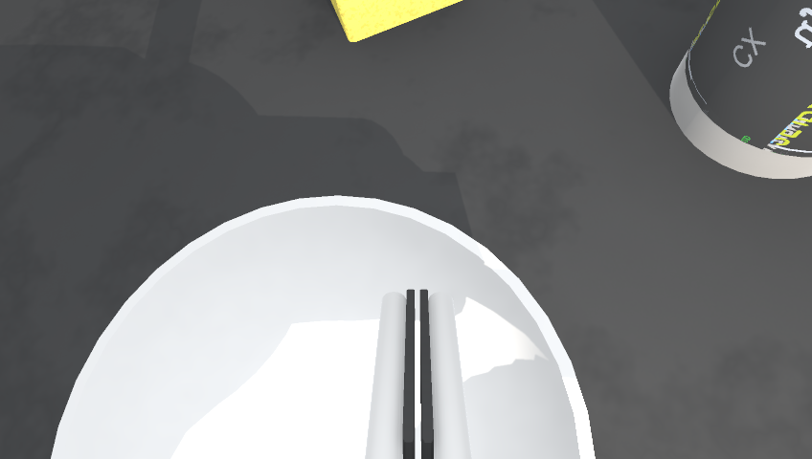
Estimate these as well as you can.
The Euclidean distance from the gripper fingertips to the bowl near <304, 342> is 6.8 cm.
To bring the tool in line with pixel <802, 323>, nudge it right.
Distance from the claw tips to pixel <416, 183> is estimated at 8.8 cm.
Measured from the fingertips, pixel <758, 376> is 11.4 cm away.
To be level with pixel <802, 323>, the gripper must still advance 3.6 cm.
